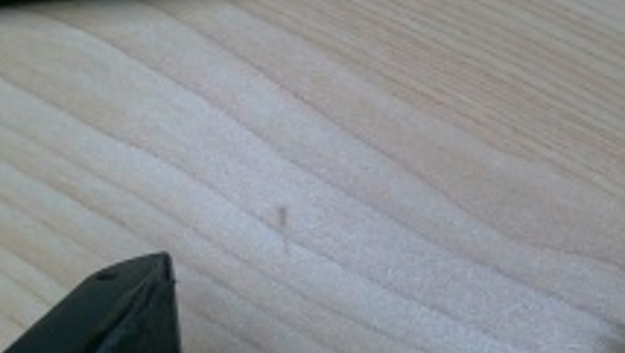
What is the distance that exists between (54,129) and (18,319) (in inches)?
1.61

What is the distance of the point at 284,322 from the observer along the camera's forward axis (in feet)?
0.348

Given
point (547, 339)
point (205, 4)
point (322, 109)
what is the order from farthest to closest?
point (205, 4) → point (322, 109) → point (547, 339)

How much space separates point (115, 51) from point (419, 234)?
7.9 cm

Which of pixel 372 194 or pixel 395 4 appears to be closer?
pixel 372 194

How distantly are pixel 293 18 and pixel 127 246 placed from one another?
6.4cm

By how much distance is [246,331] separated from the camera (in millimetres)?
106

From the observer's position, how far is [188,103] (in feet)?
0.445

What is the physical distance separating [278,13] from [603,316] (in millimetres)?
95

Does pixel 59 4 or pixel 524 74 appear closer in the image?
pixel 524 74

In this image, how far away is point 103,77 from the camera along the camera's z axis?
0.463ft

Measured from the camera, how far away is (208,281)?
0.112m

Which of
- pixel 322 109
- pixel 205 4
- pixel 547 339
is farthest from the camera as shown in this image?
pixel 205 4

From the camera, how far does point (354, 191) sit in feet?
0.395

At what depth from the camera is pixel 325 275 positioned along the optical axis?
111 mm

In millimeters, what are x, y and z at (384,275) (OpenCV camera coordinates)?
(13, 17, 110)

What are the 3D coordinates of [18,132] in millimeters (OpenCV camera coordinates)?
(-58, -8, 134)

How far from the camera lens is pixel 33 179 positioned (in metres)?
0.127

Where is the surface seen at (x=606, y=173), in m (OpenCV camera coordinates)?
(0.057, -0.001, 0.119)

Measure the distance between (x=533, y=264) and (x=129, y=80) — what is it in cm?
9.0

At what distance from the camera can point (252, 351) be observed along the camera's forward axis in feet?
0.340
